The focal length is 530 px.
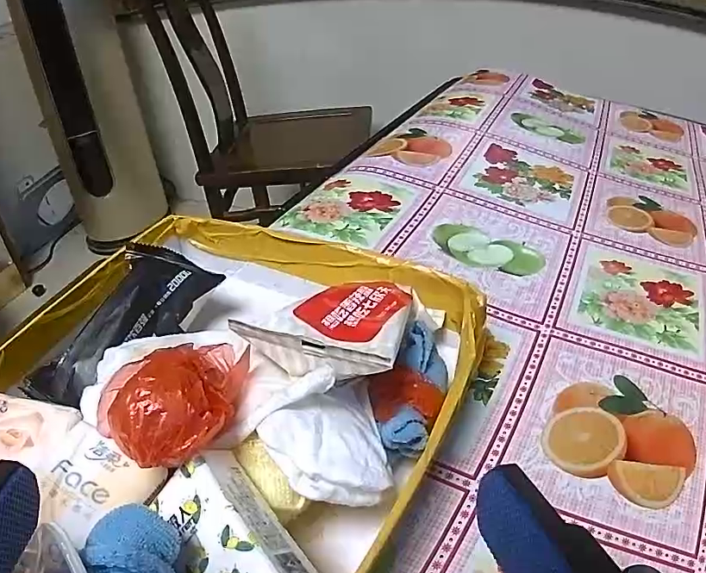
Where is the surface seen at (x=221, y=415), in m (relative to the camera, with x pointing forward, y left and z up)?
(0.183, 0.046, -0.047)

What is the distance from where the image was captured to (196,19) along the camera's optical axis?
141.9cm

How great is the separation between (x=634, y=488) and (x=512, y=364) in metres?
0.10

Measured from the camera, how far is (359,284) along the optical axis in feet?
0.93

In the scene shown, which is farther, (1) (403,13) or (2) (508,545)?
(1) (403,13)

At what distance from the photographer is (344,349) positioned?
0.20m

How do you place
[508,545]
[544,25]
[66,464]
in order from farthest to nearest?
[544,25] → [66,464] → [508,545]

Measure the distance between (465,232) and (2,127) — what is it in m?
1.98

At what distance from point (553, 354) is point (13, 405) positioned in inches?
11.62

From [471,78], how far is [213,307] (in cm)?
52.1

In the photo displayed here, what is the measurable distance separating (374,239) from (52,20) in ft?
5.32

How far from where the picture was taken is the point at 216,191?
125.5cm

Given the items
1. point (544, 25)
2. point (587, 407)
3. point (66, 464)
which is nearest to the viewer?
point (66, 464)

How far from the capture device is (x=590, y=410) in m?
0.27

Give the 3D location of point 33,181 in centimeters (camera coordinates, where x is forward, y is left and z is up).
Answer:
(184.6, 127.8, 44.9)

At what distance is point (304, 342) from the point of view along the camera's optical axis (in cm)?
20.8

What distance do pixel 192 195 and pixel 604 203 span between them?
1.96 m

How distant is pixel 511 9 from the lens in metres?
1.20

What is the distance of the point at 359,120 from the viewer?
1419 mm

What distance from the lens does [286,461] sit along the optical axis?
185 mm

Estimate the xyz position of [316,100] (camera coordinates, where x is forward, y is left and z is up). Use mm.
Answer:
(1633, 101, 597)

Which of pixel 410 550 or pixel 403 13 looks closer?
pixel 410 550
